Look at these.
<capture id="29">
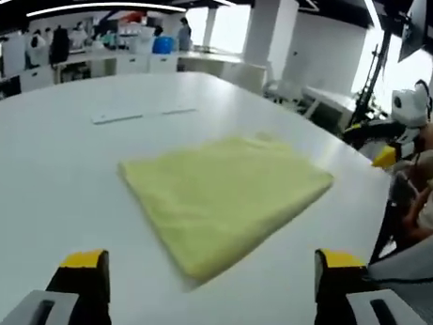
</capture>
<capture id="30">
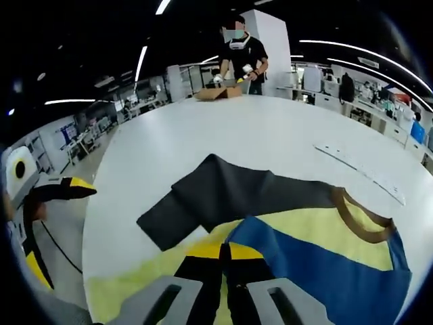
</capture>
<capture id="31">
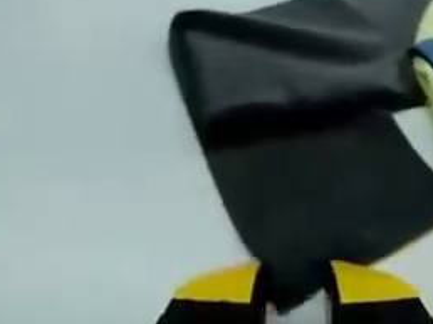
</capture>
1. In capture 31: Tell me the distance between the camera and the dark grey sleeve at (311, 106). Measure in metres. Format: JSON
{"result_m": 0.172}
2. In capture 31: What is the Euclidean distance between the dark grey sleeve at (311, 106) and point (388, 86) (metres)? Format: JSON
{"result_m": 0.047}
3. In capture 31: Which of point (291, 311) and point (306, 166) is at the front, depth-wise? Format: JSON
{"result": "point (291, 311)"}
